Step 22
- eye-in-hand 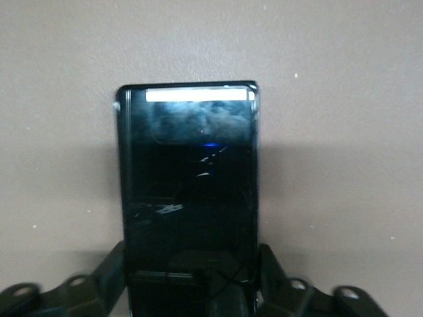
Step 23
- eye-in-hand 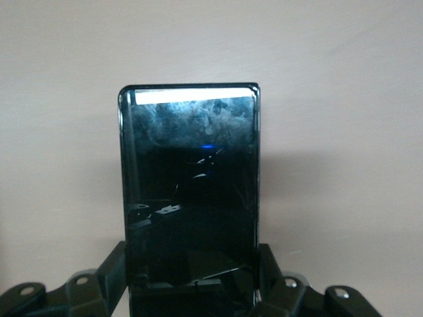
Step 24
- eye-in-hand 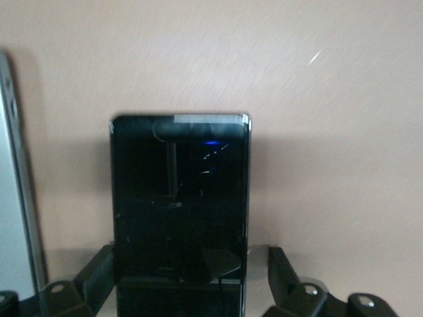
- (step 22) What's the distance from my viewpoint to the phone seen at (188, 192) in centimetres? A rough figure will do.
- Around 12 centimeters
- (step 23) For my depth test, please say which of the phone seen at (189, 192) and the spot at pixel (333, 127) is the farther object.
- The spot at pixel (333, 127)
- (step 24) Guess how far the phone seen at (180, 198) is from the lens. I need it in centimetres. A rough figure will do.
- Around 13 centimeters
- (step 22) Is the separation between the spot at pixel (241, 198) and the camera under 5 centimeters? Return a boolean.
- False
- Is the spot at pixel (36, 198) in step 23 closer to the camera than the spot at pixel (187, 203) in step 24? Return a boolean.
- False
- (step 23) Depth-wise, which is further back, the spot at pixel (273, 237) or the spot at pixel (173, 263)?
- The spot at pixel (273, 237)
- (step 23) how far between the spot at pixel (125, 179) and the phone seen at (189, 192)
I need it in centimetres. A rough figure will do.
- Around 3 centimeters
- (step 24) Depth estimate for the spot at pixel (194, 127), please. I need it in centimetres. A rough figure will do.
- Around 13 centimeters
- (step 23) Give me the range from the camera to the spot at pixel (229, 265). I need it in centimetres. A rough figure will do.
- Around 14 centimeters
